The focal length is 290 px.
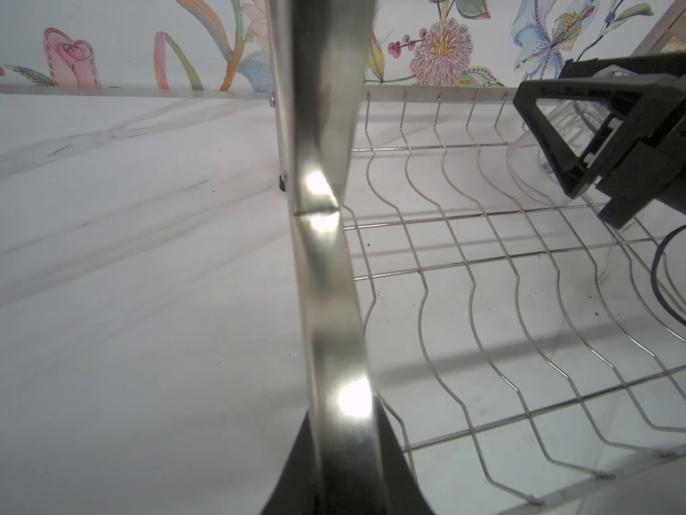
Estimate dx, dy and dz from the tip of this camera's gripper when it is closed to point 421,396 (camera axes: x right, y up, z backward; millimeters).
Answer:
(53, -38, -100)

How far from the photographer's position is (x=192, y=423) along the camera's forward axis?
17.3 cm

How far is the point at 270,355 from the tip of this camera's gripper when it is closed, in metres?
0.114

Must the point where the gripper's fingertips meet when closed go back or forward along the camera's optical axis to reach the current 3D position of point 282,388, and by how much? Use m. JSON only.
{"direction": "forward", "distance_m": 0.093}

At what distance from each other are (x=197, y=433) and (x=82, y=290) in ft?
0.414

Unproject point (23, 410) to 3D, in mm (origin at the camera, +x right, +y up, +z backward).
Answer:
(-179, -80, -166)

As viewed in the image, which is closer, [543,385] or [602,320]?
[543,385]

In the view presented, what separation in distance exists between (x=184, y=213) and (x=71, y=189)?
3.78 inches

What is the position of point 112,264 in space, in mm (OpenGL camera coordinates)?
(-170, -5, -215)

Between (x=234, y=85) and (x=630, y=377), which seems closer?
(x=630, y=377)

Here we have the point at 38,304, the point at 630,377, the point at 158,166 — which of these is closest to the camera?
the point at 38,304

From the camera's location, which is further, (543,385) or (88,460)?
(543,385)

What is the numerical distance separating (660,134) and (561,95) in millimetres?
53

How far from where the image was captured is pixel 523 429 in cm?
19.2

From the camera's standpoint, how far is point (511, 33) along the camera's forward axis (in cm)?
39.6

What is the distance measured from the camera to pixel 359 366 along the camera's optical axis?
67mm

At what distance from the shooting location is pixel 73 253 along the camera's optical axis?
8.52 inches

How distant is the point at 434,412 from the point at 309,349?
0.519 feet

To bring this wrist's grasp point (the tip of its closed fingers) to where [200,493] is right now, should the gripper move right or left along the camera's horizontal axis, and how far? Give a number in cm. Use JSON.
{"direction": "left", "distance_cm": 7.6}

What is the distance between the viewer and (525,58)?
16.84 inches

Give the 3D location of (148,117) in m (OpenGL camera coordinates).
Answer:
(-0.204, 0.137, -0.302)

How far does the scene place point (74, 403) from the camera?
0.561 feet

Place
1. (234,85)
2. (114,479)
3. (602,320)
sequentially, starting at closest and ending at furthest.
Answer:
(114,479), (602,320), (234,85)

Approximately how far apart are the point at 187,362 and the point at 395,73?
41.1cm

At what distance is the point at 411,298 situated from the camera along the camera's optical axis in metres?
0.228

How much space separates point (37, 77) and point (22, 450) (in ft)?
1.242

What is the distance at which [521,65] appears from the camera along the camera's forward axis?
43.5 centimetres
